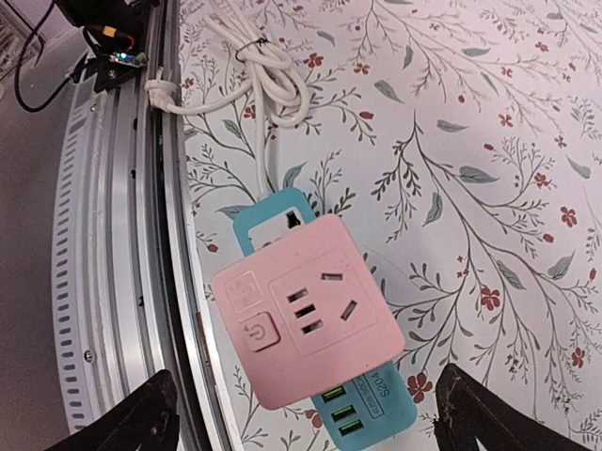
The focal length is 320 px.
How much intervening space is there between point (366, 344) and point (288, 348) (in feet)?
0.091

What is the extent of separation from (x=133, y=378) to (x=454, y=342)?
23.2 centimetres

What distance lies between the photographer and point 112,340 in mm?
216

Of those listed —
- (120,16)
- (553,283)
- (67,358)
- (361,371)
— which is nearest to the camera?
(361,371)

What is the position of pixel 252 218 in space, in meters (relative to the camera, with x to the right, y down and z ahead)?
(-0.031, -0.003, 0.196)

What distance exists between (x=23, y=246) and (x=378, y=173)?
0.380m

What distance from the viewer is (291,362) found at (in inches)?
4.22

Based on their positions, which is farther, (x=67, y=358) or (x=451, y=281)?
(x=67, y=358)

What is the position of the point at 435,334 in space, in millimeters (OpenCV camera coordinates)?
(84, 69, 181)

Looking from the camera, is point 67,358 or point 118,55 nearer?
point 67,358

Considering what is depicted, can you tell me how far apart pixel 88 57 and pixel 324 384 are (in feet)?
1.735

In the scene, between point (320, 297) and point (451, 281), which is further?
point (451, 281)

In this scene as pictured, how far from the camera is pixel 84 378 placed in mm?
208

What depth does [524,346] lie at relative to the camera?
166 mm

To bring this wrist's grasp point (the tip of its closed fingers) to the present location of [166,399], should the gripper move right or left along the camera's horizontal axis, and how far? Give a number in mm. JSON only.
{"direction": "left", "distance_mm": 44}

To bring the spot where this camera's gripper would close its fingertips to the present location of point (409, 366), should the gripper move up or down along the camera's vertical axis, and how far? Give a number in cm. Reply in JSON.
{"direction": "down", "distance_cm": 3.6}

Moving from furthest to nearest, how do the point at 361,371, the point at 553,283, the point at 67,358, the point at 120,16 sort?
the point at 120,16, the point at 67,358, the point at 553,283, the point at 361,371

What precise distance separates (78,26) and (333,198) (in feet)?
1.235

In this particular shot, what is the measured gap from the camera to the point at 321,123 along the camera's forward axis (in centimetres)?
24.6

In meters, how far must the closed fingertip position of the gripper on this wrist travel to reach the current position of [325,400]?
0.069

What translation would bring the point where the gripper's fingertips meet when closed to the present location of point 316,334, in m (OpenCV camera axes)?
(0.004, -0.013, 0.016)

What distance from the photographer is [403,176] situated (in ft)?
0.721

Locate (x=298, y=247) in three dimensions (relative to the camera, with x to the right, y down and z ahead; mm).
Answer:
(-1, 9, 120)

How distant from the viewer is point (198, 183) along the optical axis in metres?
0.248

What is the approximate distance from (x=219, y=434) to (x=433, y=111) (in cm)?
29.3

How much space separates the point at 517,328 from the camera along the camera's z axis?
0.560 feet

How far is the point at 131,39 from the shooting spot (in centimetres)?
31.4
